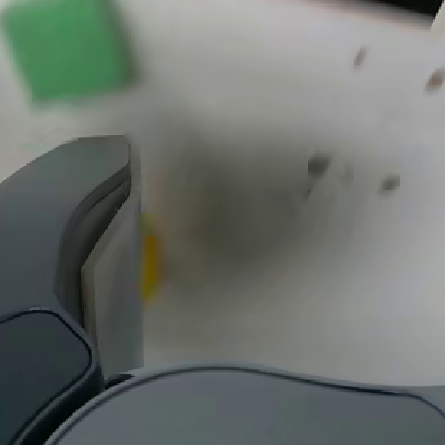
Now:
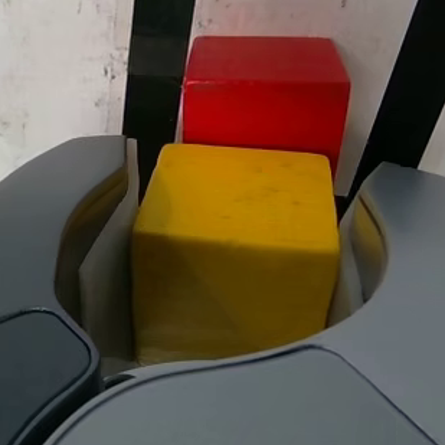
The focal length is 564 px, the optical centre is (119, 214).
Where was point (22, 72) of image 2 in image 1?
out of view
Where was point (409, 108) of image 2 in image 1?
out of view
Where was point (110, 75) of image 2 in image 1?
out of view
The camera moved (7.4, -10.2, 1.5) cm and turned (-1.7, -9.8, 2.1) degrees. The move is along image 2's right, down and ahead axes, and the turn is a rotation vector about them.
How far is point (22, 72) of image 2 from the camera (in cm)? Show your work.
Match in image 1: out of view, so can't triangulate
Depth ≈ 18.6 cm
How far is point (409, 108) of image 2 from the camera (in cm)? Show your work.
Match in image 1: out of view, so can't triangulate
Depth ≈ 17.1 cm
